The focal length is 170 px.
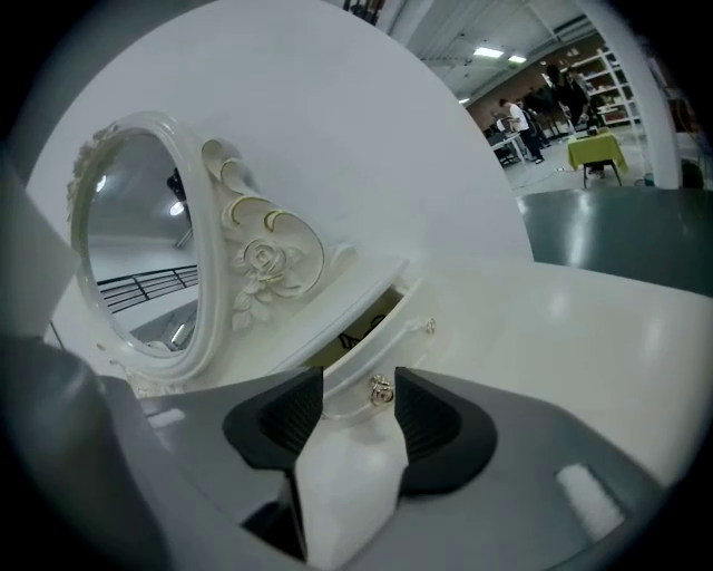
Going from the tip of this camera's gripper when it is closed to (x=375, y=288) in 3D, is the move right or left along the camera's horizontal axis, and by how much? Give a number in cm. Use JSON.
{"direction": "right", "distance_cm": 2.5}

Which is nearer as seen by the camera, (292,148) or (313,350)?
(313,350)

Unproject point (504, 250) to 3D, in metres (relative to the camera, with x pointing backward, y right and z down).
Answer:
(-0.375, 0.411, -0.093)

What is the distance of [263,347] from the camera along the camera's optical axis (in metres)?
0.268

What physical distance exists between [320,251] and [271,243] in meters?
0.075

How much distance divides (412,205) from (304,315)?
0.278 meters

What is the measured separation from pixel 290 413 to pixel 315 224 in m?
0.245

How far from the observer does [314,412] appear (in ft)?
0.298

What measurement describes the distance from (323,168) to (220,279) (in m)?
0.242

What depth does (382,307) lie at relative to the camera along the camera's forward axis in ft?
0.593

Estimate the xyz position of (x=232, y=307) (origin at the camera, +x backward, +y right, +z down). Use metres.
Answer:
(-0.242, -0.207, 0.039)

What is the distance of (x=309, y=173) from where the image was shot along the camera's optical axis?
0.778ft

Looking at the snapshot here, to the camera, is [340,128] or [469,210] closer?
[340,128]

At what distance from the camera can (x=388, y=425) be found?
0.419 feet

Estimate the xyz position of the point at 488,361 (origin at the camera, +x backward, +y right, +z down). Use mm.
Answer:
(-120, 119, 70)

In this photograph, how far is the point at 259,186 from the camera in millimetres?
219

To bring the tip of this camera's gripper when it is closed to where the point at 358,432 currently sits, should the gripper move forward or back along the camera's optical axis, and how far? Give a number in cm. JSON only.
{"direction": "forward", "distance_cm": 3.1}

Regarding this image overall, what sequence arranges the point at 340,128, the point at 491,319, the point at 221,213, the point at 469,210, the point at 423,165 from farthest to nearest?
the point at 469,210 > the point at 423,165 > the point at 340,128 > the point at 221,213 > the point at 491,319

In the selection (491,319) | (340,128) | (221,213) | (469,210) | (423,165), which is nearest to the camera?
(491,319)

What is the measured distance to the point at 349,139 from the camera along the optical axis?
24.4cm

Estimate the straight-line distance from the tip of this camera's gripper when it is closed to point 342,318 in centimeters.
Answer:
4.7

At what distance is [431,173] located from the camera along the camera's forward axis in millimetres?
295

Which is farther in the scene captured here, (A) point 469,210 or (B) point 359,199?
(A) point 469,210

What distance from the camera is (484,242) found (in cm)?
35.9

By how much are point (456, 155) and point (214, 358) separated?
673mm

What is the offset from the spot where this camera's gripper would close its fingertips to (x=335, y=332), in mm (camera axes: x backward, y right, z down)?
(-39, -11, -9)

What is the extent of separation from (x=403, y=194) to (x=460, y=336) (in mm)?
257
